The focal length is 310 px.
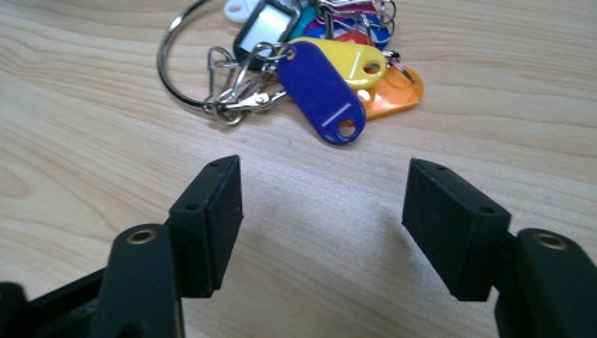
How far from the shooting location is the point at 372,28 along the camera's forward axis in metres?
0.152

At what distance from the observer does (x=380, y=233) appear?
0.113m

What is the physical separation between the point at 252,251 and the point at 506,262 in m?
0.077

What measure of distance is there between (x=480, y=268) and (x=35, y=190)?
0.161 m

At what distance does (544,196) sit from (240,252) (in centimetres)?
11.8

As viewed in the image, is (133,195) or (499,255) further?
(133,195)

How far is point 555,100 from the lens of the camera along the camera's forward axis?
0.137 m

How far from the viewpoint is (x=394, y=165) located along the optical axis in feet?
0.411

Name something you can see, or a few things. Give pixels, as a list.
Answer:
- thin metal ring [162, 62]

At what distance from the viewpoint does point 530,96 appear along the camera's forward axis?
139 millimetres

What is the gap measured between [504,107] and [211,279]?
14.1cm

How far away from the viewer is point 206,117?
140 millimetres

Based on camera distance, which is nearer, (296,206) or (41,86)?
(296,206)

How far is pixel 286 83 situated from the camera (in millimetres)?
129

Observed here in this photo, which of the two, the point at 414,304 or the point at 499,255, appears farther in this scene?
the point at 414,304

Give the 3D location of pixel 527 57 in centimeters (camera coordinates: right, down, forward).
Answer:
(11.3, -5.5, 15.0)

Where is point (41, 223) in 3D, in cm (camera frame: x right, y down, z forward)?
(-10.1, 2.1, 11.9)

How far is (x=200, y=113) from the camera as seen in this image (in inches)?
5.54
